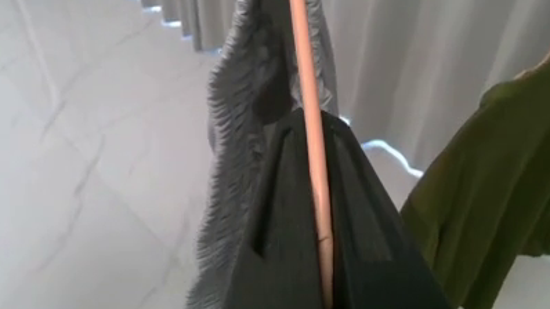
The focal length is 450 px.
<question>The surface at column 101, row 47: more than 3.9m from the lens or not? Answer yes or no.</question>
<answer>No</answer>
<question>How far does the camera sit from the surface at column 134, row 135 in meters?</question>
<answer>1.67m</answer>
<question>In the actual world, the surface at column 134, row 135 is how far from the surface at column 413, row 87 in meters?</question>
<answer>1.01m</answer>
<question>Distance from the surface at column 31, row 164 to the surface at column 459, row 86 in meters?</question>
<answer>1.42m</answer>
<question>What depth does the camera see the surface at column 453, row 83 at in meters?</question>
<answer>1.31m</answer>
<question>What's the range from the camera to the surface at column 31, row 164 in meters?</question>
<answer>1.53m</answer>
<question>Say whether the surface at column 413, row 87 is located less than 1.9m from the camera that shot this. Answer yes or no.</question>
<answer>Yes</answer>
